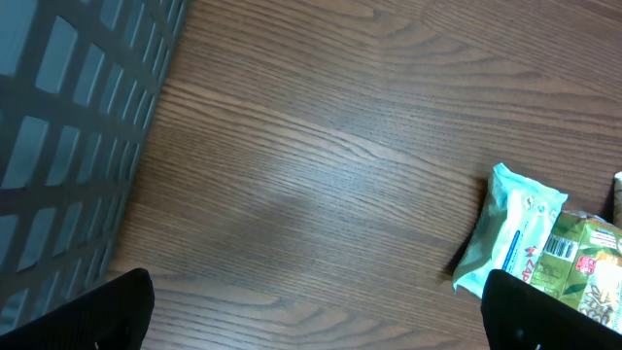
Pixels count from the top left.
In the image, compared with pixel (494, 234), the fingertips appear lower.
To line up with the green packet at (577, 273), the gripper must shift right.
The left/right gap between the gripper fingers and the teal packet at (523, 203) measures 19cm right.
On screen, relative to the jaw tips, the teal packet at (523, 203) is higher.
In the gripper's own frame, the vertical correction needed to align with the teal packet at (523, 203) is 7cm down.
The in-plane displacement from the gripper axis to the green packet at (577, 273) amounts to 25cm right and 14cm down.
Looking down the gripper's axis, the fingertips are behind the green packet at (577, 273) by 15cm.
